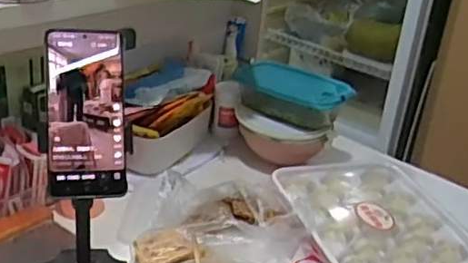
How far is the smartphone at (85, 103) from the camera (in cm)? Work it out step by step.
Edges: (84, 29), (88, 198)
Real size across the view ~ 16.1 cm
Size in the image = sqrt((88 - 84)**2 + (198 - 29)**2) = 169 px
Focal length ~ 610 px
Distance = focal length * real size / size in the image = 610 * 16.1 / 169 = 58.1 cm
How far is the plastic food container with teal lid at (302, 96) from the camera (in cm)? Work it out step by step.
Edges: (234, 78), (340, 109)
Real size across the view ~ 18.3 cm
Size in the image = sqrt((340 - 234)**2 + (109 - 78)**2) = 110 px
Distance = focal length * real size / size in the image = 610 * 18.3 / 110 = 101.5 cm
